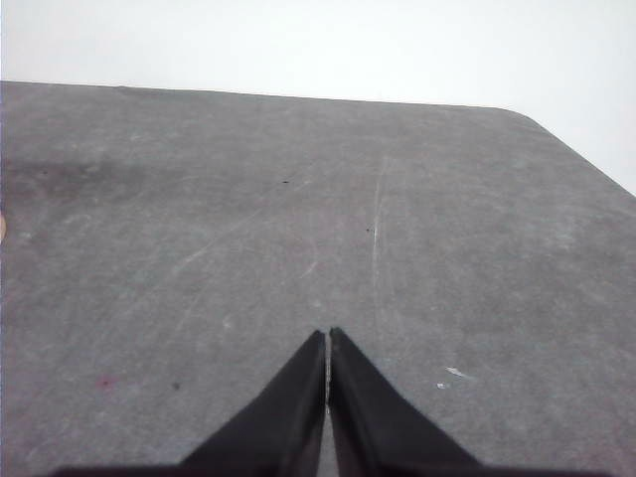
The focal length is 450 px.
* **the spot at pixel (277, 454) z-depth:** 6.8 cm
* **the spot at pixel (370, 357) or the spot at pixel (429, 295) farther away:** The spot at pixel (429, 295)
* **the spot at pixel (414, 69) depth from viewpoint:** 67.3 cm
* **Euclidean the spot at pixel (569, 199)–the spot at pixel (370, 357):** 32.3 cm
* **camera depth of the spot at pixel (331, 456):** 21.4 cm
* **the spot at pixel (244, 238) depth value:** 36.1 cm
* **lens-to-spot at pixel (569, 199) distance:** 46.9 cm
